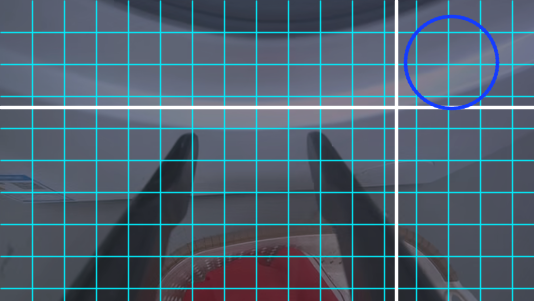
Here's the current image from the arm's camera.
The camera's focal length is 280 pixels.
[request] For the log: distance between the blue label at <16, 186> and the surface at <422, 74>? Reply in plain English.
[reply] 443 millimetres or so.
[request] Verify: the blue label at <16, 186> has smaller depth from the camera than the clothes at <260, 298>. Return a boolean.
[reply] false
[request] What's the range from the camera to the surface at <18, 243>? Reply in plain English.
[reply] That's 376 millimetres.
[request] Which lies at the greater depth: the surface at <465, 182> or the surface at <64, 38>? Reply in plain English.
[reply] That's the surface at <465, 182>.
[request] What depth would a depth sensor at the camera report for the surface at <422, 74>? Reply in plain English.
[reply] Its depth is about 211 millimetres.
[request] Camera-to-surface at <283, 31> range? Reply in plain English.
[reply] That's 170 millimetres.
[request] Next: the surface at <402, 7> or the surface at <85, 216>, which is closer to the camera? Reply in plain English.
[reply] The surface at <402, 7> is closer.
